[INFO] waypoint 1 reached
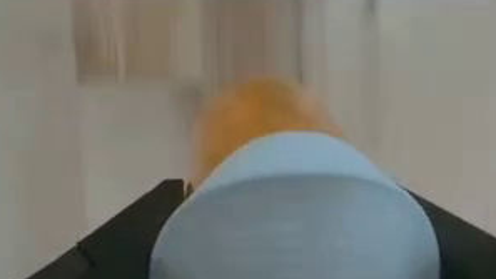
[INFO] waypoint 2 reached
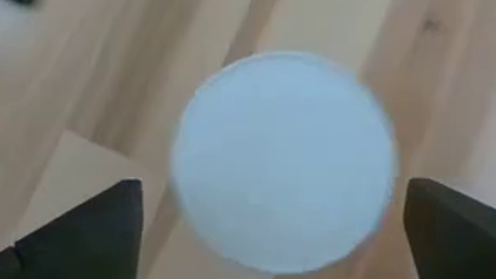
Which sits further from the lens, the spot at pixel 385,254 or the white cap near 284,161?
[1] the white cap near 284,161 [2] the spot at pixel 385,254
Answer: [2]
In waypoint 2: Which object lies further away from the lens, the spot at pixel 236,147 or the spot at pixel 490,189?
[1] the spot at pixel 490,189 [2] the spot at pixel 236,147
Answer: [1]
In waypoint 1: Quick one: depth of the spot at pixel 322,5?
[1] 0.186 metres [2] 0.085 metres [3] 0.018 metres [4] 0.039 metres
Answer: [1]
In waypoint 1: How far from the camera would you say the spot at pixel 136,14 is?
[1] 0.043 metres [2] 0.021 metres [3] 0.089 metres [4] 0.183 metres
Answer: [4]
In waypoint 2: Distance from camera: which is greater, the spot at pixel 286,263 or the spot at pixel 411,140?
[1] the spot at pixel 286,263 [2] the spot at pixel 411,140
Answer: [2]
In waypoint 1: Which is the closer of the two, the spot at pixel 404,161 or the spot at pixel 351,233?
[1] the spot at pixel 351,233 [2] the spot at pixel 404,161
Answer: [1]
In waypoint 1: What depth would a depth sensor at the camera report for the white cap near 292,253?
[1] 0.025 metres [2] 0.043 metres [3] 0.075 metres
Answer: [3]
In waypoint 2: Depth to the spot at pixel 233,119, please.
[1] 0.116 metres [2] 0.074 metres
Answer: [1]
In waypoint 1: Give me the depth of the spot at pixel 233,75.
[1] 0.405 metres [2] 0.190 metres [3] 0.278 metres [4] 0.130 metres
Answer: [2]
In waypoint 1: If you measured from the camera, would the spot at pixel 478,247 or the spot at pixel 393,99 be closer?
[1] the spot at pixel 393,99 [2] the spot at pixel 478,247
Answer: [2]
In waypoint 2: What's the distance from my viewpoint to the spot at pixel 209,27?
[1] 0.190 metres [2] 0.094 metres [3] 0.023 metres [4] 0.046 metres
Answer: [1]
